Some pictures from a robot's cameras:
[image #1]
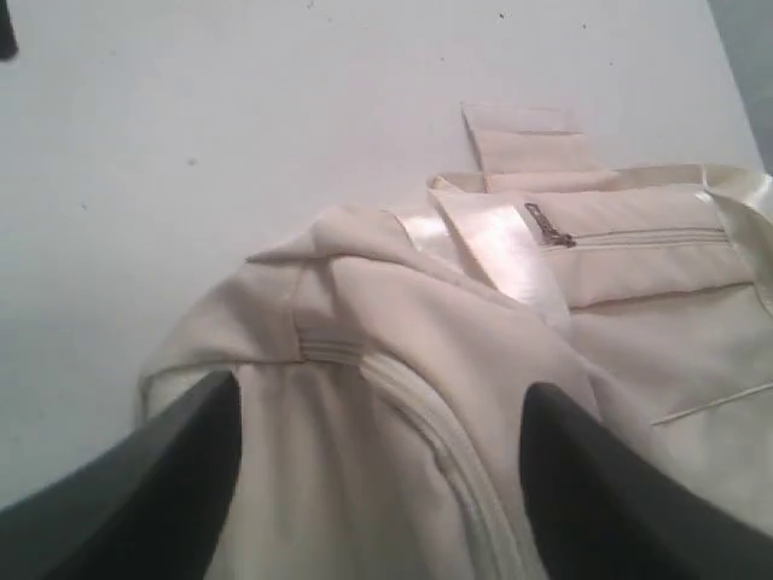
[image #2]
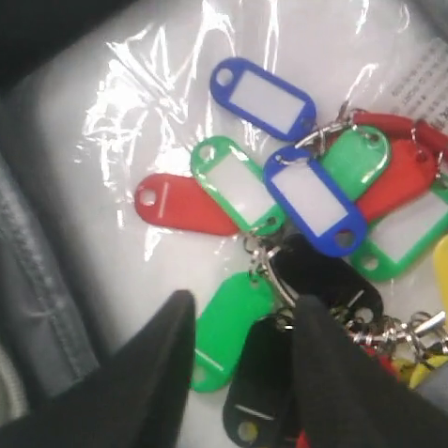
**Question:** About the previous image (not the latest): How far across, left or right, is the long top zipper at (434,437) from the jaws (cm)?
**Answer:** Right: 1.4 centimeters

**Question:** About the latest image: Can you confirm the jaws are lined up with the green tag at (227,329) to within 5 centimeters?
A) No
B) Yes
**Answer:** B

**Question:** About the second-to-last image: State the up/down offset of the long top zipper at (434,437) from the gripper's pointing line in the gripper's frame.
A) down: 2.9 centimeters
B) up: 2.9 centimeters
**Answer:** A

